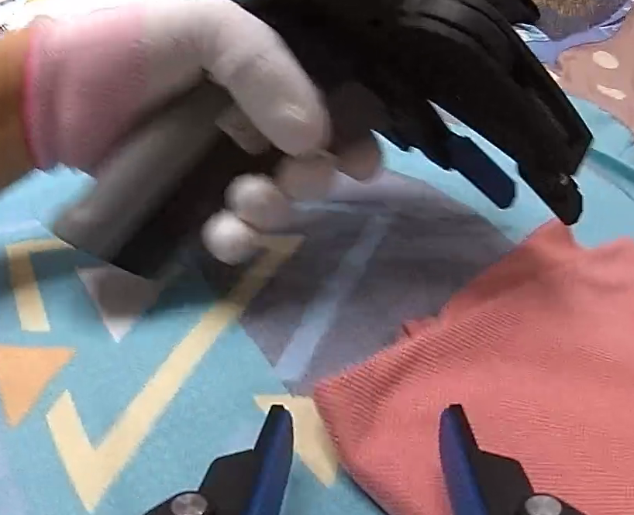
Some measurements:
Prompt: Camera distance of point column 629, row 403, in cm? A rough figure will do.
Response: 17 cm.

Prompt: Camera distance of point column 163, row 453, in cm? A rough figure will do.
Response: 12 cm.

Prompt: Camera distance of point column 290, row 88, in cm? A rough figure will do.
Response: 13 cm.

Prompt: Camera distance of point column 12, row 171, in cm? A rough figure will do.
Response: 13 cm.

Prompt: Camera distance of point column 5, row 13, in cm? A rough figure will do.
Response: 55 cm.

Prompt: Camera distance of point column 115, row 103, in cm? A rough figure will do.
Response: 13 cm.

